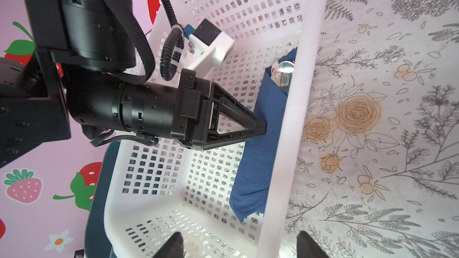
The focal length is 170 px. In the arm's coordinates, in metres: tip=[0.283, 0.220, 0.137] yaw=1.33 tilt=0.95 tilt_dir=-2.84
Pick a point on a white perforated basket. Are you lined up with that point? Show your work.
White perforated basket: at (170, 187)
Where the gripper would land if lowered vertically: (256, 236)
Error right in the image ≈ -0.230 m
Error up in the image ≈ 0.045 m
Image right, in the arm's axes = (cos(yaw), sin(yaw)) = (cos(1.33), sin(1.33)) = (0.238, 0.971)
Image up, in the arm's axes = (-sin(yaw), cos(yaw)) = (-0.971, 0.238)
Move = error right × image right + error up × image up = -0.230 × (0.238, 0.971) + 0.045 × (-0.971, 0.238) = (-0.098, -0.213) m
New position = tip + move = (0.283, 0.220) + (-0.098, -0.213) = (0.185, 0.007) m
Length of the move = √((-0.098)² + (-0.213)²) = 0.234 m
Lined up (within 0.02 m)? 0.234 ≥ 0.02, so no
